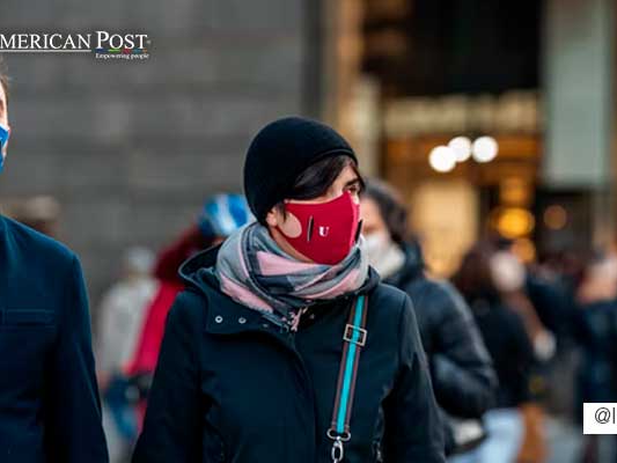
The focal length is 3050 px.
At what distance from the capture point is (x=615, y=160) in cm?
3737

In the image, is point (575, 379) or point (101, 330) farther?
point (575, 379)

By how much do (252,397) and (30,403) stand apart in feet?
1.64

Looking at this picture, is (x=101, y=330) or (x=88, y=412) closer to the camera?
(x=88, y=412)

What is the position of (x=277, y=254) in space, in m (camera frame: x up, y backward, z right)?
(-0.05, -7.13, -0.07)

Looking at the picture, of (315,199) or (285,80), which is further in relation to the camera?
(285,80)

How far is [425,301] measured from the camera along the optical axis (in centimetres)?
1095

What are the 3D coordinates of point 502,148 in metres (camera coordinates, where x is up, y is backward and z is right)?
(1.06, -39.17, 2.49)

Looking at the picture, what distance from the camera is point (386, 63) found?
33.8 meters

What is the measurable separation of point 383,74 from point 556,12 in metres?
5.01

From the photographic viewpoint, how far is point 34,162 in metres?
26.8

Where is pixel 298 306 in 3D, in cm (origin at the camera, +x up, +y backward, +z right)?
(-17, -695, -2)

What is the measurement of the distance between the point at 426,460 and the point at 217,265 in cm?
69

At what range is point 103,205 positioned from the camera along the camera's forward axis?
27.1 meters

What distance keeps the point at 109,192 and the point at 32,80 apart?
1295 millimetres

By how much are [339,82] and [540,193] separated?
1173 cm

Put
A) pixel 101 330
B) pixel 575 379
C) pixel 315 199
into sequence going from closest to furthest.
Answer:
1. pixel 315 199
2. pixel 101 330
3. pixel 575 379

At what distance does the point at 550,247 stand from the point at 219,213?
83.6ft

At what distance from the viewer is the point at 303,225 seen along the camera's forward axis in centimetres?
705

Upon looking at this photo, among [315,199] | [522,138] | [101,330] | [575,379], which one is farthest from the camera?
[522,138]

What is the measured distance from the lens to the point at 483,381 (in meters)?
10.8

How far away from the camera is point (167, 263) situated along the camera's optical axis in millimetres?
13742

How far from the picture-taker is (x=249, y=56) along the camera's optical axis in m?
26.4
